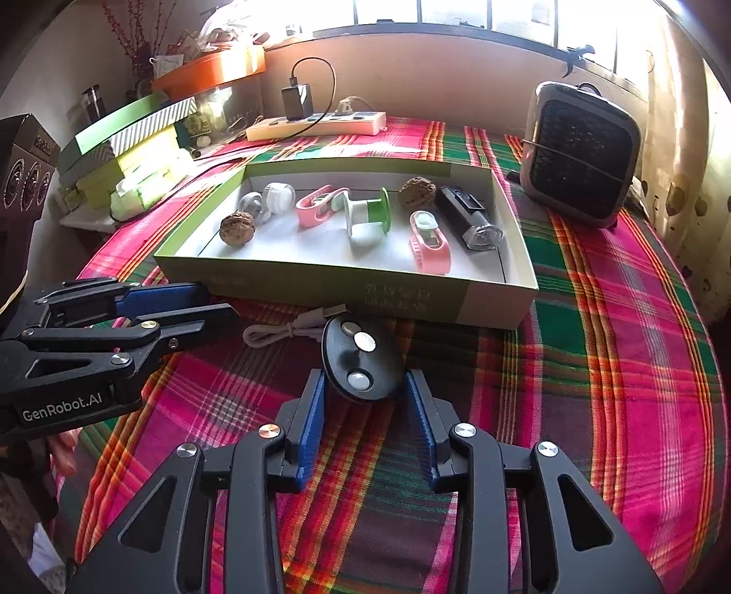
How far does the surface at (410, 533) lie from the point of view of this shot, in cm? About 8.6 centimeters from the camera.
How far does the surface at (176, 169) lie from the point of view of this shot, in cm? About 32.0 centimeters from the camera.
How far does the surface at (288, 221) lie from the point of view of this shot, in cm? About 22.3 centimeters from the camera.
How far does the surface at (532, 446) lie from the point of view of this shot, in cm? About 10.3 centimeters from the camera.
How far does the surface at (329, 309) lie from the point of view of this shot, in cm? About 14.1 centimeters from the camera.
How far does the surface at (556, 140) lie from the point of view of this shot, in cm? About 17.4 centimeters from the camera.
